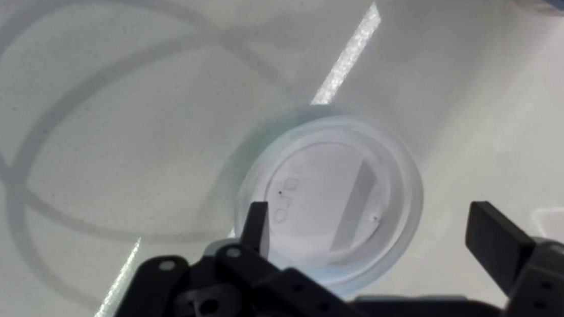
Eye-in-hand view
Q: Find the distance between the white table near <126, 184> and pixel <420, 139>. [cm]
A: 14.2cm.
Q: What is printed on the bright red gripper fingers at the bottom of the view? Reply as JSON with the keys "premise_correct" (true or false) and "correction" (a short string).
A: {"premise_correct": false, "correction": "The gripper fingers are black, not bright red."}
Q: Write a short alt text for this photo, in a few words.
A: Round white lid near black gripper fingers
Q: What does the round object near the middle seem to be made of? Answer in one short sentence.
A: It seems to be made of plastic.
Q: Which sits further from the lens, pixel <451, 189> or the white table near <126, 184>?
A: Pixel <451, 189>.
